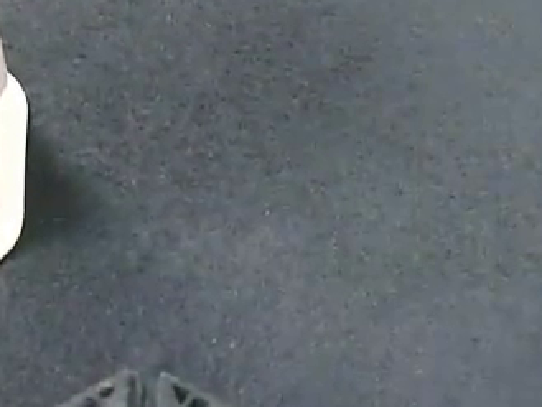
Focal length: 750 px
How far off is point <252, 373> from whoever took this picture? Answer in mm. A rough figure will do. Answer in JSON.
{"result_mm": 191}
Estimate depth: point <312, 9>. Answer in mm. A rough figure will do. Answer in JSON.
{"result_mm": 254}
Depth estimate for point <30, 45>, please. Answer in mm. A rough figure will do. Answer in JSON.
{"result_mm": 229}
